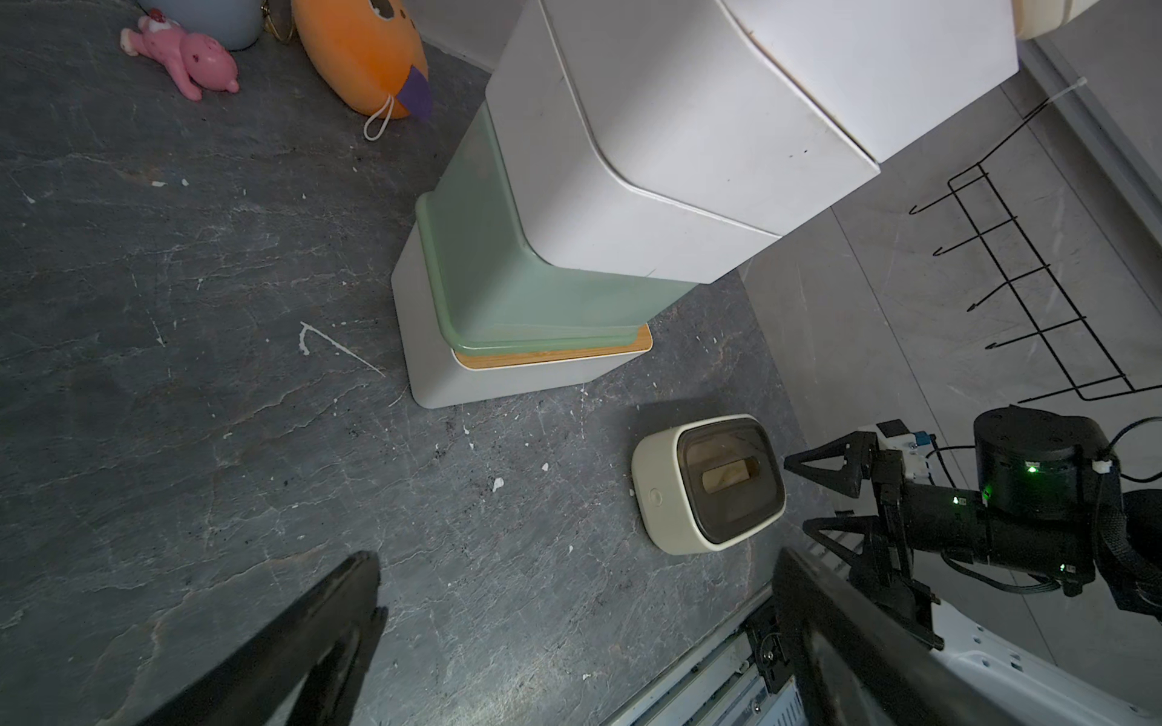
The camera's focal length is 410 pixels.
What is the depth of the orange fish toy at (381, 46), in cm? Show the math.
Real span: about 9.2 cm
Endpoints: (321, 75), (416, 30)
Apparent span = sqrt((416 - 321)^2 + (75 - 30)^2) = 105 px
Distance from the camera = focal length * real span / apparent span = 410 * 9.2 / 105 = 35.9 cm
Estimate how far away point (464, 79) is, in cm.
52.6
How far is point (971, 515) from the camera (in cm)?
34.0
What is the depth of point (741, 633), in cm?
46.7
